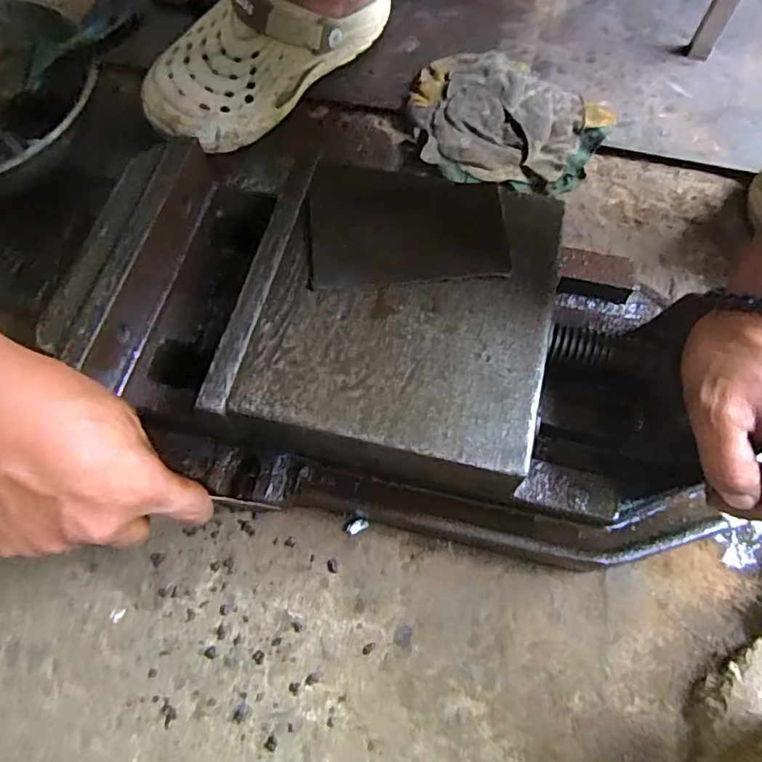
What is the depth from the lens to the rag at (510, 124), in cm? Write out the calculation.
Edges: (412, 83), (585, 177)
True size parallel to the image plane ≈ 17.8 cm
Apparent size = √((585 - 412)² + (177 - 83)²) = 197 px
Focal length ≈ 560 px
Distance = focal length × true size / apparent size = 560 × 17.8 / 197 = 50.6 cm
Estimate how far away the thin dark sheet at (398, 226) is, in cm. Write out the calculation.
Edges: (309, 226), (505, 222)
True size parallel to the image plane ≈ 11.9 cm
Apparent size = √((505 - 309)² + (226 - 222)²) = 196 px
Distance = focal length × true size / apparent size = 560 × 11.9 / 196 = 34.0 cm
